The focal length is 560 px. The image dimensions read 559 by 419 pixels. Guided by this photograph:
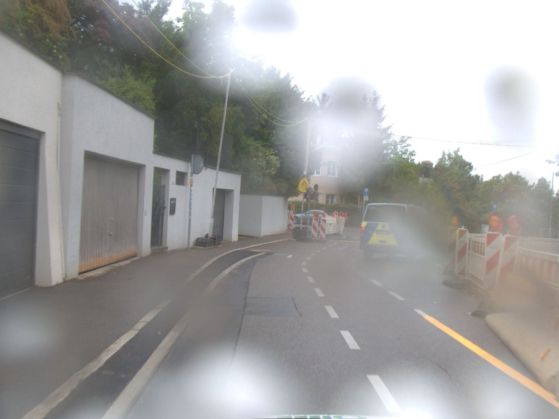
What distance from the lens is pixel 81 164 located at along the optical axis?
10286mm

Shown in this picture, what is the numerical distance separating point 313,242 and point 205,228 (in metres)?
7.65

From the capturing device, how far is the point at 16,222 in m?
8.50

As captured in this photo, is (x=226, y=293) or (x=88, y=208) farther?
(x=88, y=208)

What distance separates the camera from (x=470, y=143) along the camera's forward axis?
2656cm

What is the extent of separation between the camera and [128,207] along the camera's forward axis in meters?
13.8

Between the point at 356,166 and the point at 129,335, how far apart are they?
4898 cm

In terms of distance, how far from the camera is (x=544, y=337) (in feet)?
19.6

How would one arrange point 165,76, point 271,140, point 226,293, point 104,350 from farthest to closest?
point 271,140
point 165,76
point 226,293
point 104,350

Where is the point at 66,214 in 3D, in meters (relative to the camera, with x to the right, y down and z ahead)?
(-3.71, 0.08, 9.94)

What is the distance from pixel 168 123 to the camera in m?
20.6

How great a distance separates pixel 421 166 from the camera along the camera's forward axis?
74259 millimetres

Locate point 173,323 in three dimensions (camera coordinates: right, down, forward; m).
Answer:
(-1.36, 1.39, 7.30)

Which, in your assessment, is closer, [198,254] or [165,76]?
[198,254]

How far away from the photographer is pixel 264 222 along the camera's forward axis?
28557 mm

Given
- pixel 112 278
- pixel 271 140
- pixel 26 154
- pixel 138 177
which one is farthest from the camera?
pixel 271 140

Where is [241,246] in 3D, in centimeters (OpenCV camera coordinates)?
(-144, 135, 2168)

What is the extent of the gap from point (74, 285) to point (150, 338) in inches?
159

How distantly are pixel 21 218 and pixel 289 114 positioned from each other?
81.0 ft

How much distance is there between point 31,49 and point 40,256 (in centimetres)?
314

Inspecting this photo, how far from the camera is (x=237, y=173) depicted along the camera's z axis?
23.9m

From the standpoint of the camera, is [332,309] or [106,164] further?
[106,164]

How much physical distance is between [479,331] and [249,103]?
22.6 m
